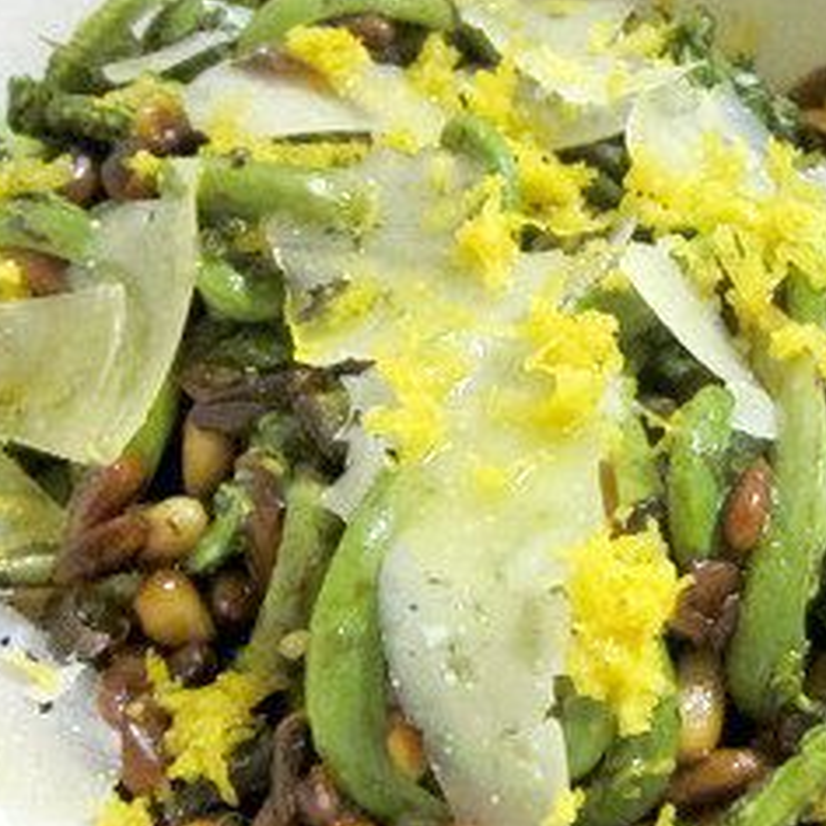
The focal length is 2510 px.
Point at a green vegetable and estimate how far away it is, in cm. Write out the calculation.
Position in the image: (789, 547)
Endpoints: (757, 719), (813, 365)
Size in pixels = sqrt((813 - 757)^2 + (719 - 365)^2) = 358 px
Physical size ≈ 3.2 cm
Distance = focal length * physical size / size in pixels = 2510 * 3.2 / 358 = 22.4 cm
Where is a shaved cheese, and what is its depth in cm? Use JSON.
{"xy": [495, 607], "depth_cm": 21.0}
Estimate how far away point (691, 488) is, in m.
0.22
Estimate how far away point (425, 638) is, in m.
0.21
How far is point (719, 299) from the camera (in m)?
0.24
